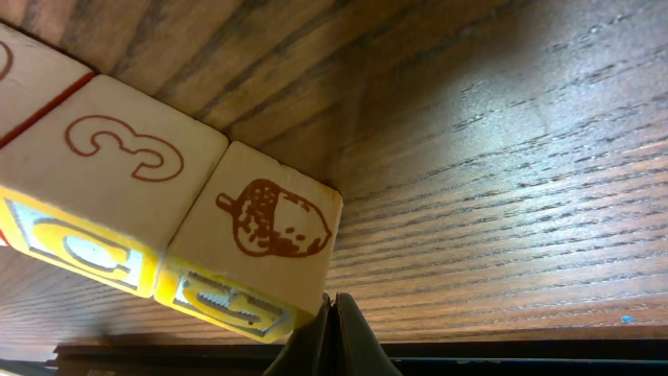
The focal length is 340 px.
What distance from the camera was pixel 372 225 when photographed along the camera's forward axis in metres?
0.092

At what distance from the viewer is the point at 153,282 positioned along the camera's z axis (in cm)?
7.1

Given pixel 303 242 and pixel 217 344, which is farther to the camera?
pixel 217 344

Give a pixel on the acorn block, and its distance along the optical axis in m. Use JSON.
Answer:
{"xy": [261, 226], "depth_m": 0.074}

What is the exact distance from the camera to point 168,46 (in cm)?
6.5

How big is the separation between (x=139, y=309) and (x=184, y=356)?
0.054m

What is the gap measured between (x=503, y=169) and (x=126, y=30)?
0.079 meters

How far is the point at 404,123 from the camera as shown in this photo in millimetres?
66

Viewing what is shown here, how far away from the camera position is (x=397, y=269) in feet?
0.346

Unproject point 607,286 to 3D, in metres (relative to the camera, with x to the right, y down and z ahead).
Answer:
(0.074, 0.027, 0.090)

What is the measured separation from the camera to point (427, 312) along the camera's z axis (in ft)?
0.404

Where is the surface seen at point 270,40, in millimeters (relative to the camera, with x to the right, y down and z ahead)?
(-11, -26, 59)

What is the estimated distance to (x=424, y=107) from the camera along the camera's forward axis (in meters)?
0.062

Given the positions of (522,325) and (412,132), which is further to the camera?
(522,325)

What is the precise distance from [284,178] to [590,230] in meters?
0.071

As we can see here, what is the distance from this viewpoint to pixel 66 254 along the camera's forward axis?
7.0cm

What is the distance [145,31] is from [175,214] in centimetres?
3.5
